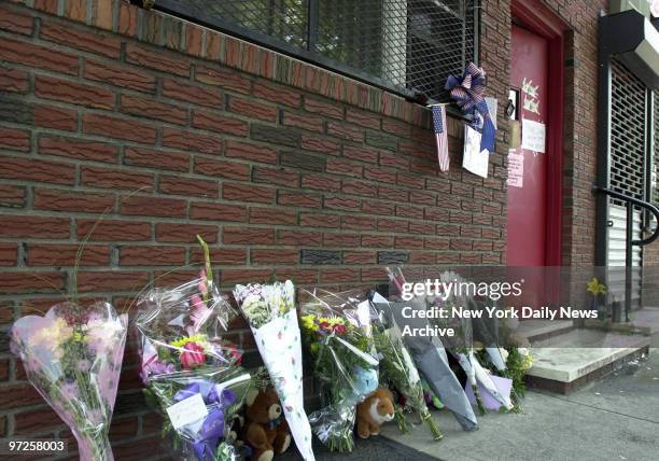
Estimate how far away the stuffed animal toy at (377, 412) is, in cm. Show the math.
Edges: (356, 429), (393, 398)
Physical size: about 27.0 cm
Size in pixels = sqrt((393 - 356)^2 + (429 - 398)^2) = 48 px
Focal length: about 510 px
Depth = focal length * physical size / size in pixels = 510 * 27.0 / 48 = 286.9 cm
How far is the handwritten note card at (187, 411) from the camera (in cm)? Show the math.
Edges: (169, 419), (205, 404)
Physical size: about 14.7 cm
Size in pixels = sqrt((205 - 169)^2 + (419 - 404)^2) = 39 px
Depth = focal length * physical size / size in pixels = 510 * 14.7 / 39 = 192.2 cm
